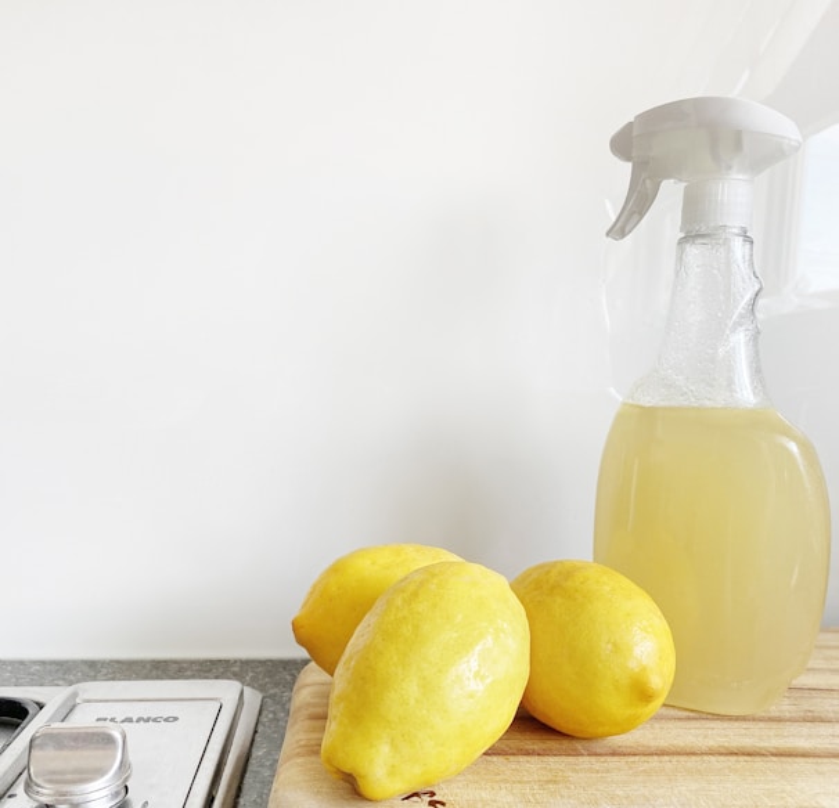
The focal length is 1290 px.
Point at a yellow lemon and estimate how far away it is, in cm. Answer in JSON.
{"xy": [427, 681], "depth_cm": 50.0}
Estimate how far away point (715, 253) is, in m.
0.612
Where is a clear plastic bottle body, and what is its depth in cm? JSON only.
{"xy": [719, 494], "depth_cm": 58.3}
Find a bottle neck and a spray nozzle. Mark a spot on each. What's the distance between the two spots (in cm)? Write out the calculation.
Bottle neck: at (709, 327), depth ≈ 61.3 cm
Spray nozzle: at (701, 158), depth ≈ 59.7 cm
Offset in the image plane ≈ 7.7 cm
Depth offset = 61.3 - 59.7 = 1.6 cm
Distance = √(offset in the image plane² + depth offset²) = √(7.7² + 1.6²) = 7.9 cm
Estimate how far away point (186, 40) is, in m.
0.677
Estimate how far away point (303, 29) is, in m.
0.680
